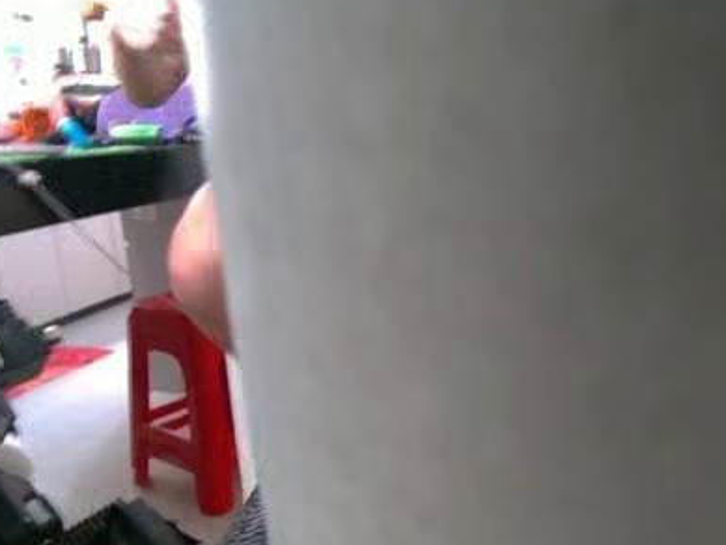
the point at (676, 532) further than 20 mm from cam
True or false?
true

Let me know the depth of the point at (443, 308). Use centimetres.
roughly 4.6 cm

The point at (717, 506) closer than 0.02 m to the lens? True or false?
false

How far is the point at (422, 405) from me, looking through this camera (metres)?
roughly 0.048 m

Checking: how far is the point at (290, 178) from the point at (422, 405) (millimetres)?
roughly 17 mm

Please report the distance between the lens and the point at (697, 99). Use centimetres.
roughly 3.8 cm

